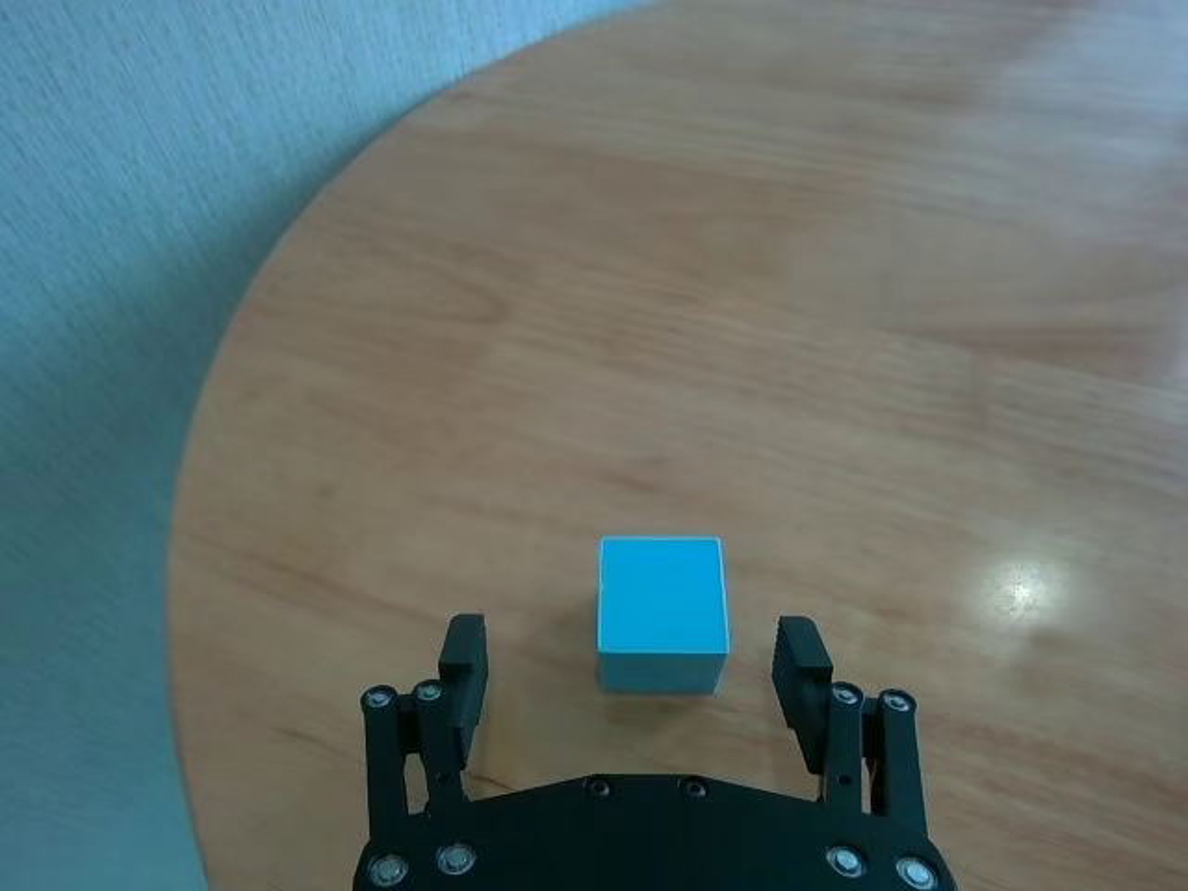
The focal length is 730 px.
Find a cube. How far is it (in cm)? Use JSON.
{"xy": [661, 585], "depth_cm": 17.5}
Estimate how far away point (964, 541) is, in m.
0.21
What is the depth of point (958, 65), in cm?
36.5
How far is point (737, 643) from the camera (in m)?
0.20
